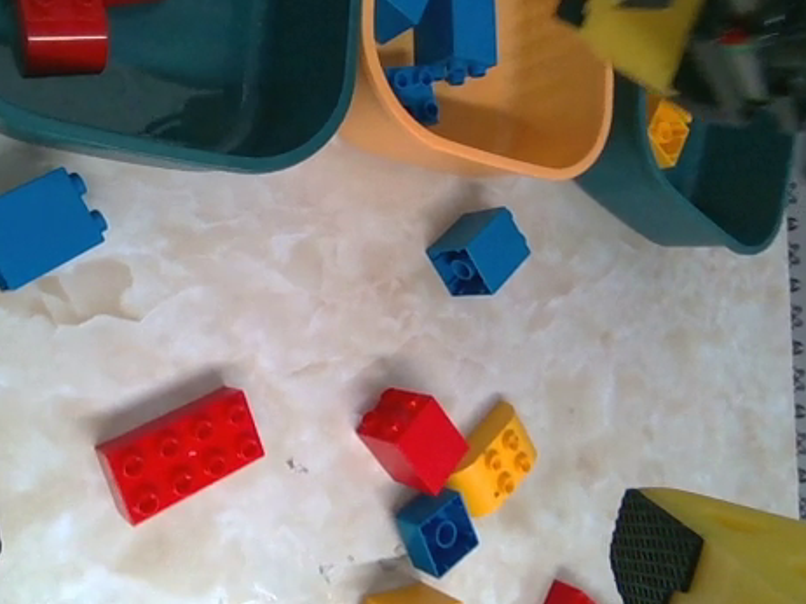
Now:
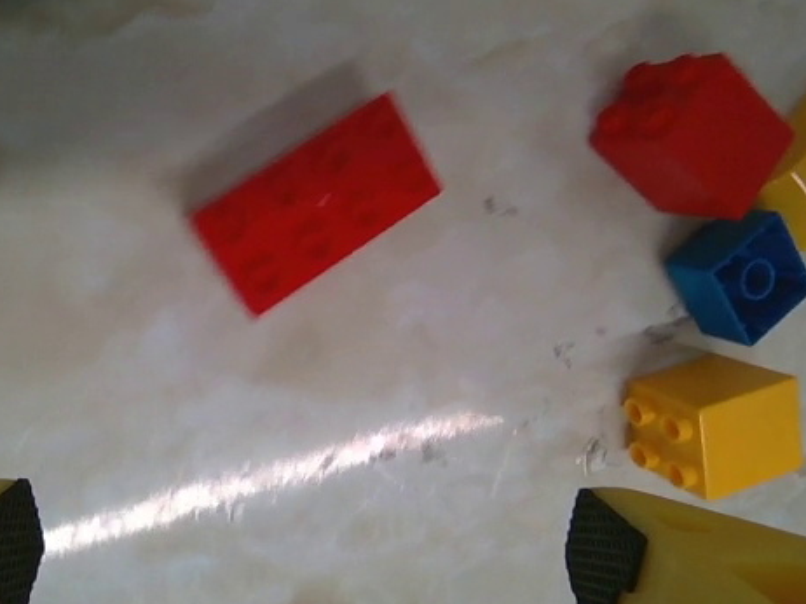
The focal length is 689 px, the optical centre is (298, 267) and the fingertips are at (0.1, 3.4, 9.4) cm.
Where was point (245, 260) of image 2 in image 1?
[134, 485]
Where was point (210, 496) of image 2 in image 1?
out of view
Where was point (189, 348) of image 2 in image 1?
[78, 540]
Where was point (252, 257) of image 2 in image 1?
[139, 483]
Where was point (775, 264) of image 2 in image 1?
[457, 525]
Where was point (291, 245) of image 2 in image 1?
[166, 479]
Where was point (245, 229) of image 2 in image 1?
[136, 463]
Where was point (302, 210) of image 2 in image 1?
[176, 456]
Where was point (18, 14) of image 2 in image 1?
[23, 303]
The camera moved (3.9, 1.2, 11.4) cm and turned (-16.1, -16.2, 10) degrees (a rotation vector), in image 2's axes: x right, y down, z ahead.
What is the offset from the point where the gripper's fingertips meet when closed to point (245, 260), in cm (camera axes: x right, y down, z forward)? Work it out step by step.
Match in image 1: (134, 485)
Lens distortion: small
With the camera's turn undone = (134, 485) rotated by (16.1, 16.2, -10) degrees = (356, 289)
Disparity in x = 356 - 245 = 111 px
Pixels from centre = 356 - 298 = 58 px
Depth = (focal length · move right - pixels from centre · move ahead) / disparity = (689 · 3.9 - 58 · 11.4) / 111 = (2687.1 - 661.2) / 111 = 2025.9 / 111 = 18.3 cm
Right of the camera = (x - centre x) · depth / focal length = (245 - 298) · 18.3 / 689 = -1.4 cm
Down from the camera = (y - centre y) · depth / focal length = (260 - 267) · 18.3 / 689 = -0.2 cm
From the fingertips = (right, down, depth) - fingertips = (-1.4, -0.2, 18.3) - (0.1, 3.4, 9.4) = (-1.5, -3.6, 8.9) cm
Is that point where the fingertips would close? no
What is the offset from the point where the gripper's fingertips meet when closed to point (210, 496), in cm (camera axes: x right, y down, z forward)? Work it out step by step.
Match in image 1: out of view, so can't triangulate
Depth by eye ≈ 20.3 cm
Right of the camera = (x - centre x) · depth / focal length = (210 - 298) · 20.3 / 689 = -2.6 cm
Down from the camera = (y - centre y) · depth / focal length = (496 - 267) · 20.3 / 689 = 6.7 cm
From the fingertips = (right, down, depth) - fingertips = (-2.6, 6.7, 20.3) - (0.1, 3.4, 9.4) = (-2.7, 3.3, 10.9) cm
Is that point where the fingertips would close? no
